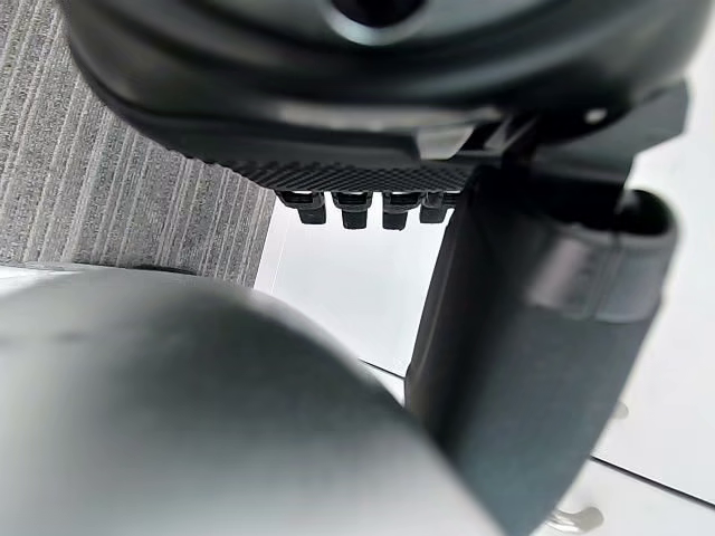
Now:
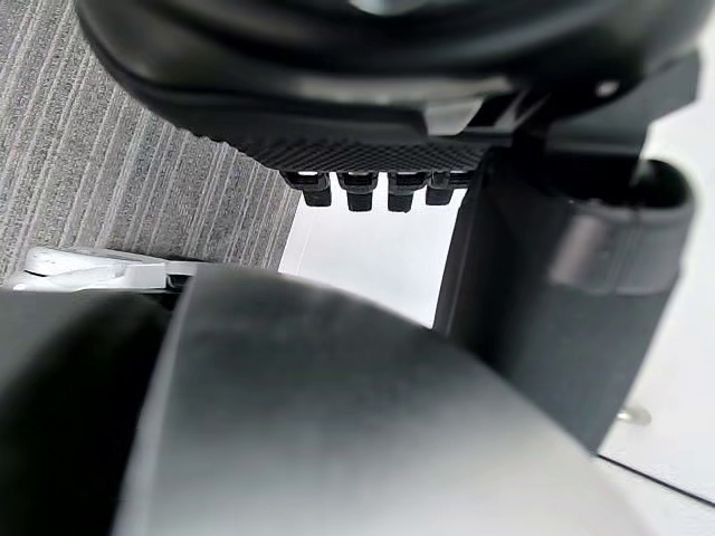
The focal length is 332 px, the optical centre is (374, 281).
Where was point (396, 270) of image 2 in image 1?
[372, 272]
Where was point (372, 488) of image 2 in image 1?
out of view
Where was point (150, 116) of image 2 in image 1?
[111, 122]
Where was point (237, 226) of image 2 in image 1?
[211, 231]
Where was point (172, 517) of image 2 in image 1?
out of view
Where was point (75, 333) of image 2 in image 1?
out of view
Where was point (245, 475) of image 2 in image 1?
out of view
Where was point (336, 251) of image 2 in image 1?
[313, 254]
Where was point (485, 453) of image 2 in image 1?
out of view
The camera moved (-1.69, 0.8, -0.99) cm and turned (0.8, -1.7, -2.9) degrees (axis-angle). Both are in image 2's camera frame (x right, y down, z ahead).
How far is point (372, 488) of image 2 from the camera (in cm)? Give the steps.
Match in image 1: out of view, so can't triangulate
Estimated depth ≈ 4.0 cm
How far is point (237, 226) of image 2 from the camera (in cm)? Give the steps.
Match in image 1: (211, 231)
Lens distortion: small
With the camera's turn undone = (211, 231) rotated by (-0.8, 1.7, 2.9) degrees = (226, 229)
Disparity in x = 226 - 237 = -11 px
Pixels from centre = 226 - 374 = -148 px
Depth = (focal length * move right - pixels from centre * move ahead) / disparity = (332 * (-1.69) - (-148) * (-0.99)) / (-11) = (-561.08 - 146.52) / (-11) = -707.6 / (-11) = 64.3 cm
